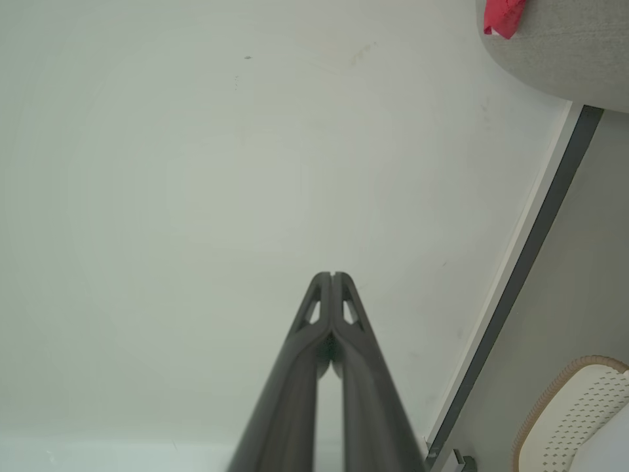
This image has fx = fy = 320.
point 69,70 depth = 20 inches
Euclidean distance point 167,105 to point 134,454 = 41 inches
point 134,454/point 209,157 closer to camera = Point 209,157
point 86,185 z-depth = 23 inches
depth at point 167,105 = 21 inches
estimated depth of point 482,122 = 21 inches
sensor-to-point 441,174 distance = 22 inches
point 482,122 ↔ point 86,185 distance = 27 inches
